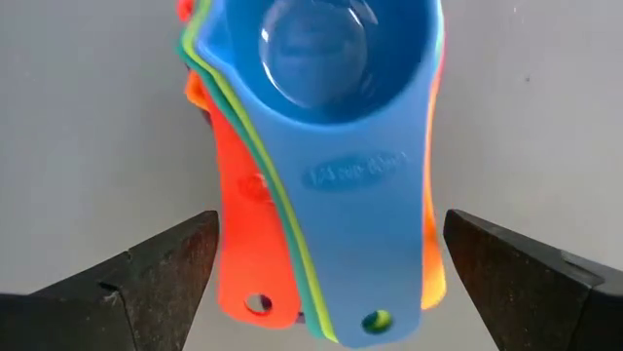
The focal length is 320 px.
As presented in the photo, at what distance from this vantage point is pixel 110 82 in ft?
0.551

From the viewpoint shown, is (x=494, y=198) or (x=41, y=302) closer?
(x=41, y=302)

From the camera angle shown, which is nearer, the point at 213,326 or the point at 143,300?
the point at 143,300

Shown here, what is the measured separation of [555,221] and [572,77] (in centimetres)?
6.9

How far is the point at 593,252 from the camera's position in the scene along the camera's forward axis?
0.501ft

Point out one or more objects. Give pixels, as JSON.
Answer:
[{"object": "blue cup", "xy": [336, 58]}]

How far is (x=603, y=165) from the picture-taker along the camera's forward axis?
151mm

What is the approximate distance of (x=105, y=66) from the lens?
16.8 cm

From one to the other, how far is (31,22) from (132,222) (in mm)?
121

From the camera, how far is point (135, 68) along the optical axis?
0.546ft

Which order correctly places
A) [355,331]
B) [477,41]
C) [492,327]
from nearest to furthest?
1. [492,327]
2. [355,331]
3. [477,41]

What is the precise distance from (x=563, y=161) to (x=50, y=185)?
0.875 ft

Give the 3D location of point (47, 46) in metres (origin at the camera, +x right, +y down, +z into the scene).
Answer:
(-0.143, -0.070, 0.170)

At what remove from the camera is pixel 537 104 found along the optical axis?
5.96 inches

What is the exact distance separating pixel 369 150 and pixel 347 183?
11 millimetres

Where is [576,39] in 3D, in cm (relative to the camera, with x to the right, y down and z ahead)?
(12.5, -6.5, 14.9)

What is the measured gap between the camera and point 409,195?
94 millimetres

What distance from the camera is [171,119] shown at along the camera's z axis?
0.544 ft
